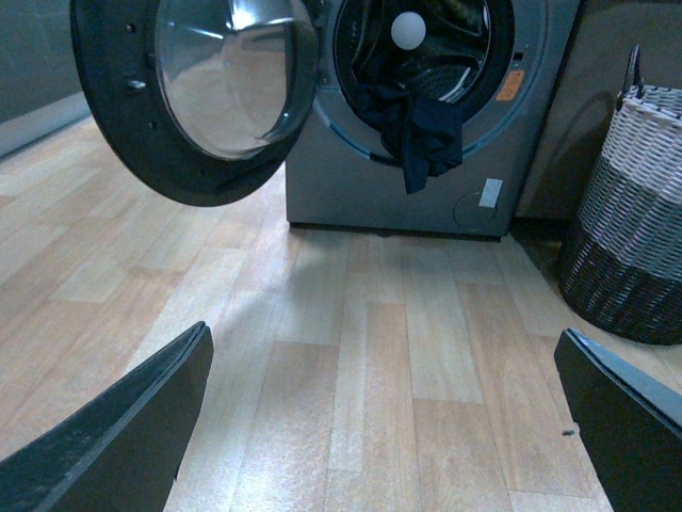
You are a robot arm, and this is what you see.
- how far is it the spot at pixel column 320, row 136 to the spot at pixel column 92, row 305
Report lengths in centimeters. Number only.
= 63.9
- What distance separates the spot at pixel column 320, row 136 from the camera? Report lengths in centimeters. Number only.
= 104.2
- Say which is more distant from the camera: the spot at pixel column 609, row 405 or the spot at pixel column 65, row 324.
= spot at pixel column 65, row 324
- Find the real distance, not the image one, between the spot at pixel column 65, row 324 and the spot at pixel column 542, row 125. Report lengths in centimeters. Number only.
= 115.5
- Work out how far the spot at pixel column 92, row 305 is from the camera's viewpoint. Report lengths in centimeters. Number only.
= 89.1
